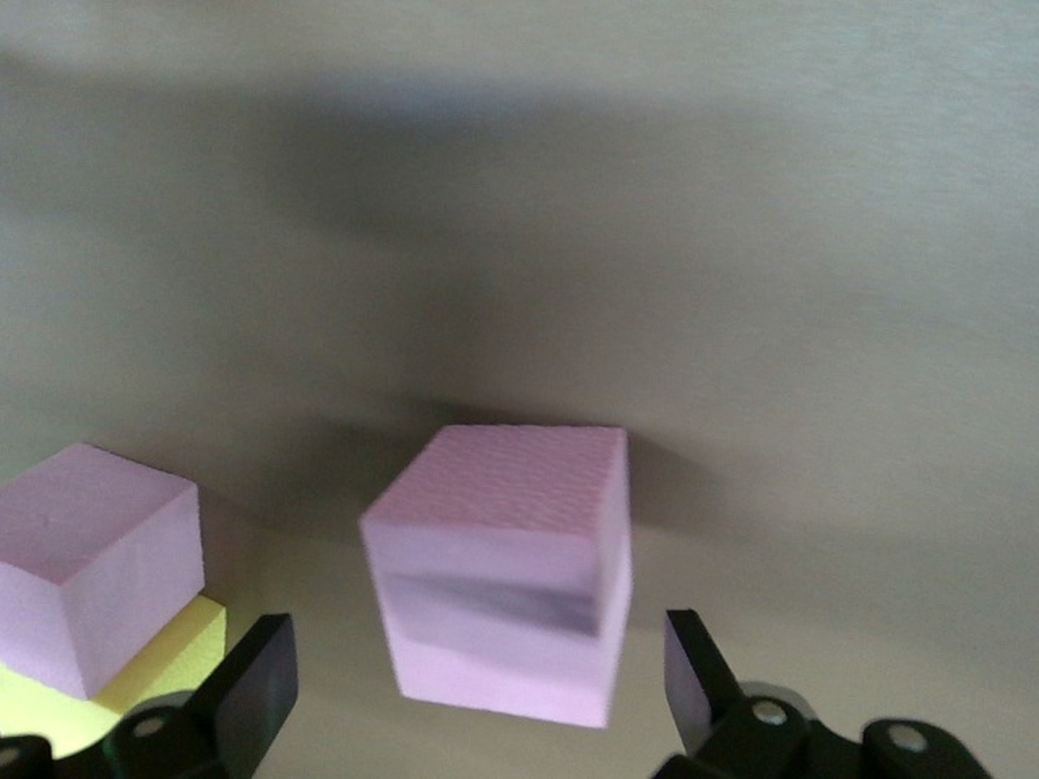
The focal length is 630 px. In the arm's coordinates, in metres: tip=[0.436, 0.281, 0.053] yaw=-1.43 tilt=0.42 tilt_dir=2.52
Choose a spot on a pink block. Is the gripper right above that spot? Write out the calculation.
Pink block: at (504, 567)
Where the gripper would land: (482, 620)
Error right in the image ~ 0.008 m
Error up in the image ~ 0.020 m
Image right, in the arm's axes = (cos(yaw), sin(yaw)) = (cos(-1.43), sin(-1.43)) = (0.140, -0.990)
Image up, in the arm's axes = (-sin(yaw), cos(yaw)) = (0.990, 0.140)
Move = error right * image right + error up * image up = 0.008 * (0.140, -0.990) + 0.020 * (0.990, 0.140) = (0.021, -0.005) m
New position = tip + move = (0.436, 0.281) + (0.021, -0.005) = (0.457, 0.276) m
Distance to move = sqrt(0.021**2 + (-0.005)**2) = 0.022 m
Lined up (within 0.02 m)? 0.022 >= 0.02, so no
